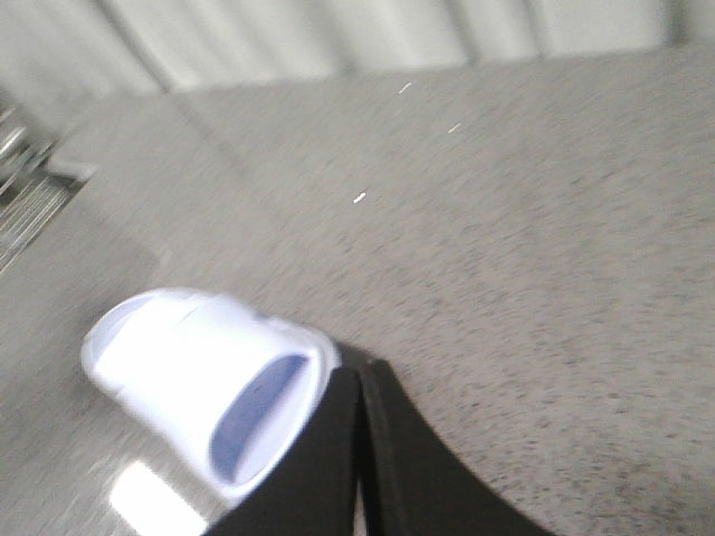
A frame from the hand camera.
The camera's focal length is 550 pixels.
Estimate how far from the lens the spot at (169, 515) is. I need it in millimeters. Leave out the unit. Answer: 372
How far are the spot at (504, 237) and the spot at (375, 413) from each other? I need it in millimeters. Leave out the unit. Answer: 310
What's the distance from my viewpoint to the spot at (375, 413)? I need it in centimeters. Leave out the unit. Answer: 9.1
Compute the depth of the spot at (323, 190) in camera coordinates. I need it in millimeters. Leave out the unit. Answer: 527
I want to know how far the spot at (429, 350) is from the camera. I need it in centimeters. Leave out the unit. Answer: 35.4
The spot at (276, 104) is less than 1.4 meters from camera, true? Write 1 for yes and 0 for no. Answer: 1
